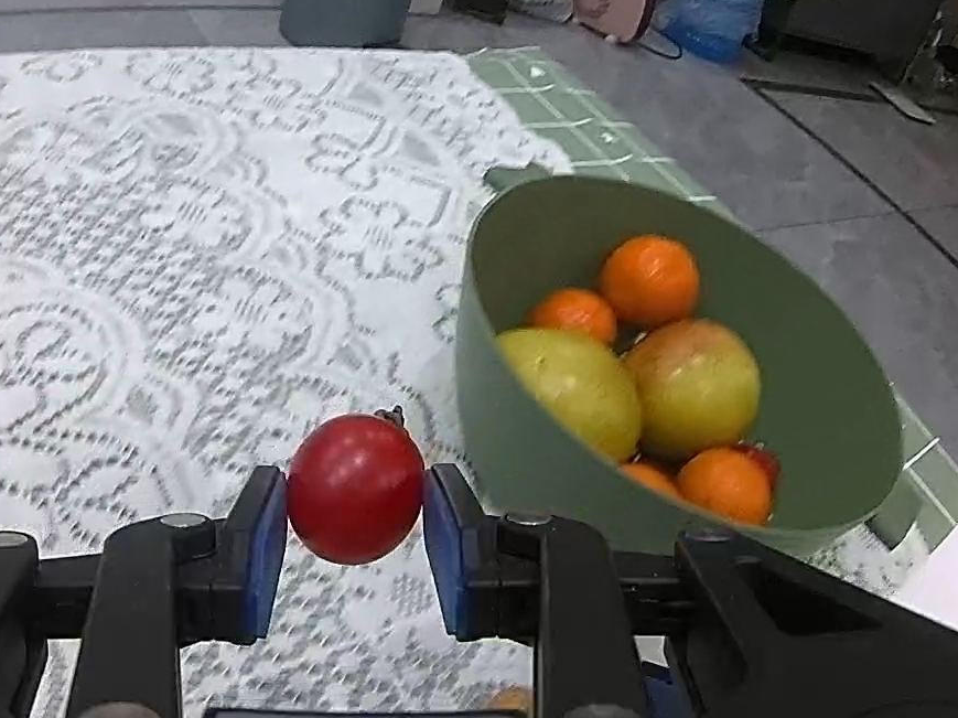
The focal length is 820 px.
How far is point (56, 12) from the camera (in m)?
1.47
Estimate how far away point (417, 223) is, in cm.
45.1
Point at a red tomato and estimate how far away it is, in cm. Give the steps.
Location: (356, 490)
Opposite edges: (351, 414), (363, 563)
Size in pixels = sqrt((363 - 351)**2 + (563 - 414)**2) = 149 px
Actual size ~ 2.9 cm
Depth = focal length * actual size / size in pixels = 820 * 2.9 / 149 = 16.0 cm
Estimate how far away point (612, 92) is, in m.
1.82
